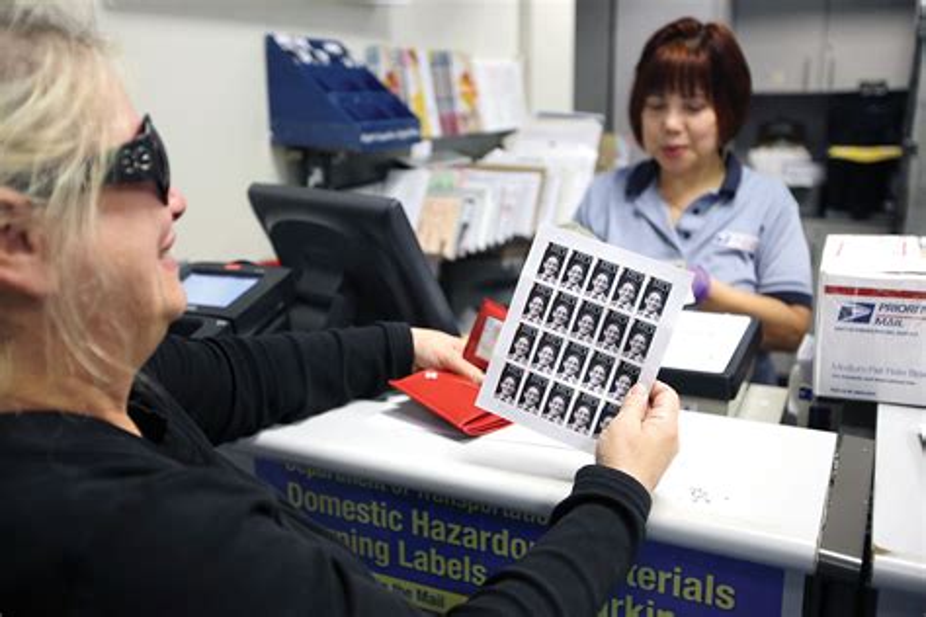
depth at the black sunglasses at (141, 161)	3.9 feet.
depth at the point at (77, 344)	3.8 feet.
depth at the computer monitor at (350, 258)	5.7 feet.
depth at the point at (204, 489)	3.8 feet.
depth at the point at (596, 528)	4.2 feet.
depth at the point at (647, 125)	7.5 feet.
point-to-point distance the computer monitor at (350, 258)–the point at (77, 344)	2.0 feet.
